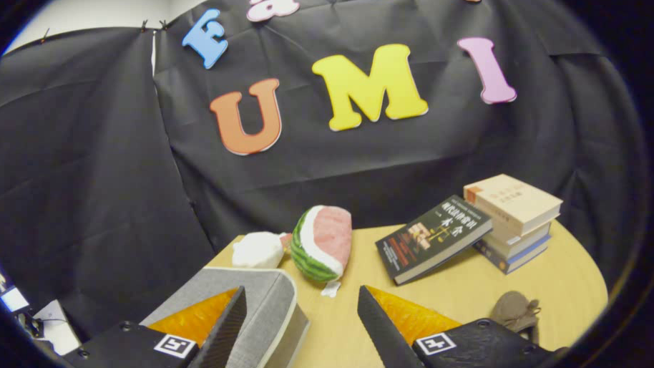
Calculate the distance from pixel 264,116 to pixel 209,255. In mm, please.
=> roughly 838 millimetres
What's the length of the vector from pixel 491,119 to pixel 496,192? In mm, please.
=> roughly 372 millimetres
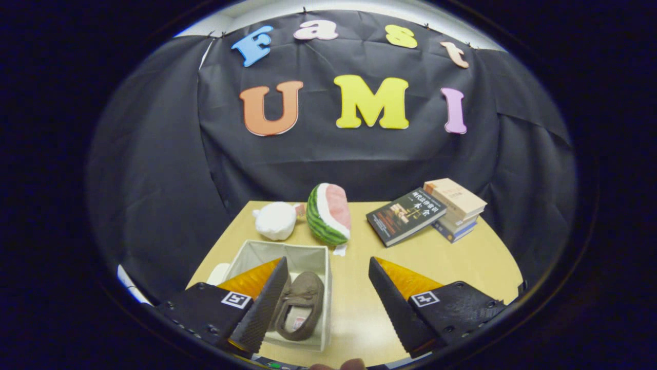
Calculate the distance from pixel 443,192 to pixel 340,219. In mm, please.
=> roughly 431 millimetres
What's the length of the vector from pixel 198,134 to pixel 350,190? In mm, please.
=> roughly 947 millimetres
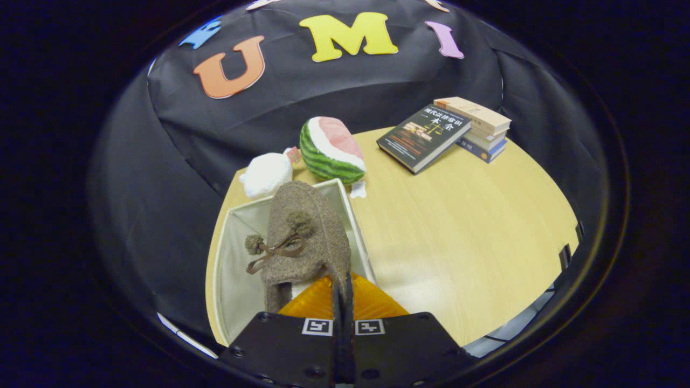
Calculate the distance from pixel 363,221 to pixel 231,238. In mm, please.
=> roughly 265 millimetres
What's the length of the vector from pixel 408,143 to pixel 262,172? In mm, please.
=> roughly 401 millimetres
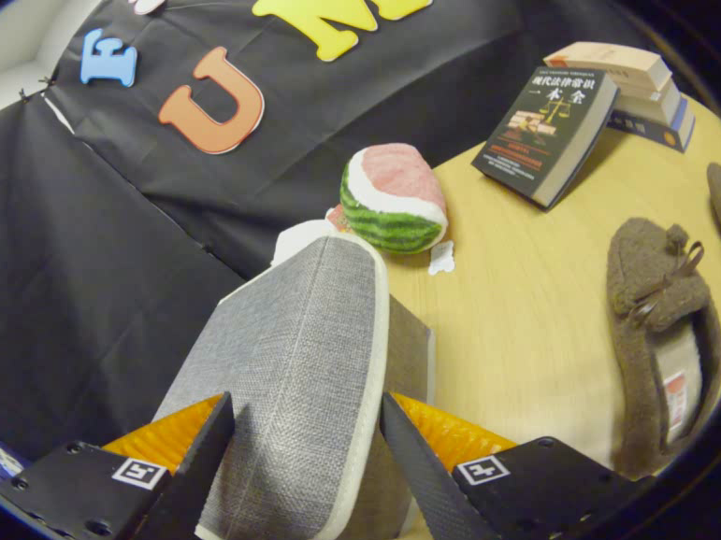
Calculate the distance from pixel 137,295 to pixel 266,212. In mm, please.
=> roughly 514 millimetres
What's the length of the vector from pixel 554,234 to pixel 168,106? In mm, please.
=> roughly 1000 millimetres
